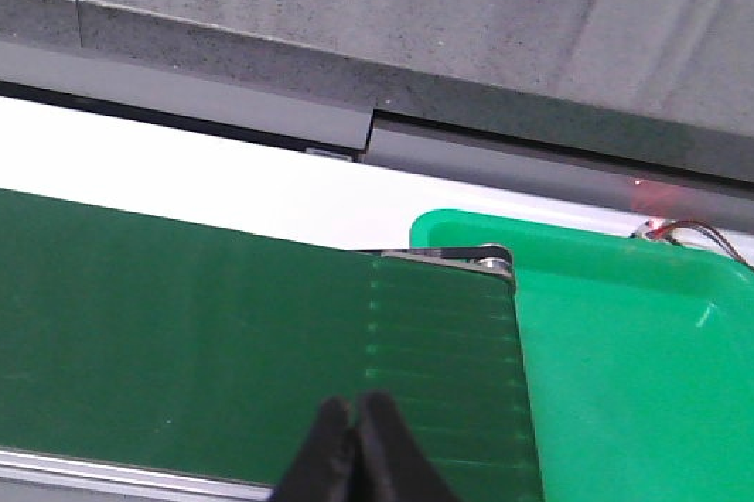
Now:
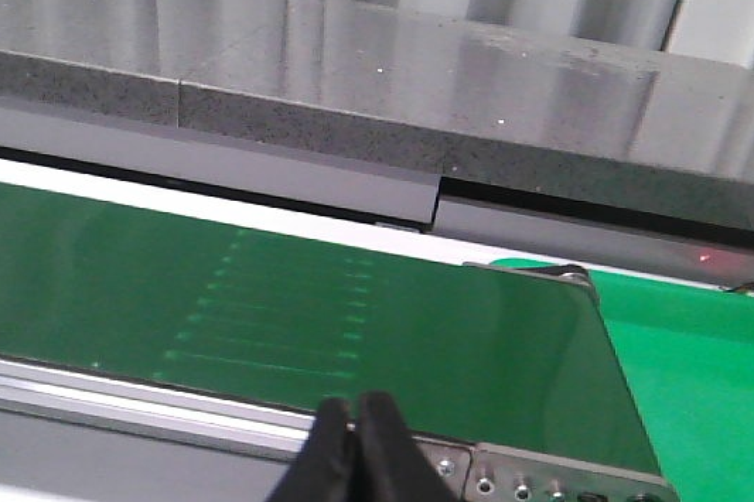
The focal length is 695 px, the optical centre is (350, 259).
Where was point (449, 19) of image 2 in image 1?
out of view
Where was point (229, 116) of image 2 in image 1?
[138, 38]
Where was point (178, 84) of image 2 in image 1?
[76, 1]
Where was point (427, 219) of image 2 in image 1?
[361, 146]
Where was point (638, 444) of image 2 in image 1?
[529, 484]
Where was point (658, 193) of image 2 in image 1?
[597, 131]
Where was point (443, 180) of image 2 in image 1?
[376, 112]
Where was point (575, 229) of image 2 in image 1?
[511, 161]
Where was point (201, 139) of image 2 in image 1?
[109, 59]
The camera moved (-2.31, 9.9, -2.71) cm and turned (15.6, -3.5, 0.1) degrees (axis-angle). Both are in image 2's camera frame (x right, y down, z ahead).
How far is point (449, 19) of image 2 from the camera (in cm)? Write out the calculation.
In image 1: out of view, so can't triangulate
Depth by eye: about 105.8 cm
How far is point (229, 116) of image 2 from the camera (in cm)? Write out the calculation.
In image 1: (138, 38)
Lens distortion: small
Without the rotation = (138, 38) rotated by (-15.6, 3.5, -0.1) degrees = (192, 236)
Disparity in y = 236 - 116 = 120 px
Pixels from centre = 236 - 259 = -23 px
Depth = (focal length * move down - pixels from centre * move ahead) / disparity = (695 * 9.9 - (-23) * (-2.71)) / 120 = (6880.5 - 62.33) / 120 = 6818.17 / 120 = 56.8 cm
